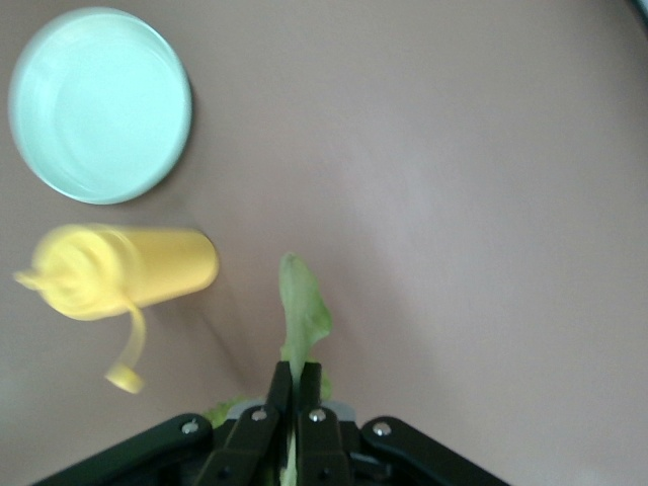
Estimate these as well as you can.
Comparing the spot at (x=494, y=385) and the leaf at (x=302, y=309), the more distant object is the spot at (x=494, y=385).
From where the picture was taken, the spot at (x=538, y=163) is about 37.7cm away.
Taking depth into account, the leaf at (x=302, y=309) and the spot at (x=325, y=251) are 23.1cm apart.
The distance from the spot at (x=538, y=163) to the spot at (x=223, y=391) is 39.7cm.
